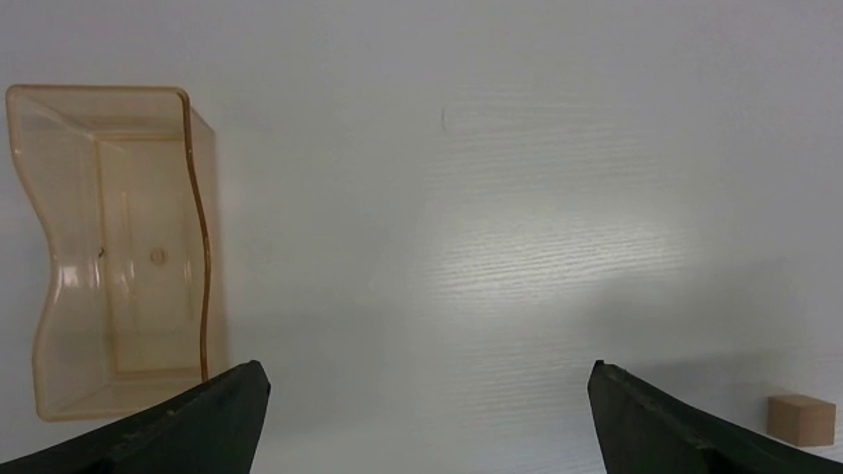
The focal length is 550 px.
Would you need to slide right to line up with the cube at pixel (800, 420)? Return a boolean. True
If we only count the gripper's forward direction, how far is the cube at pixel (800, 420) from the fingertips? Approx. 9.6 centimeters.
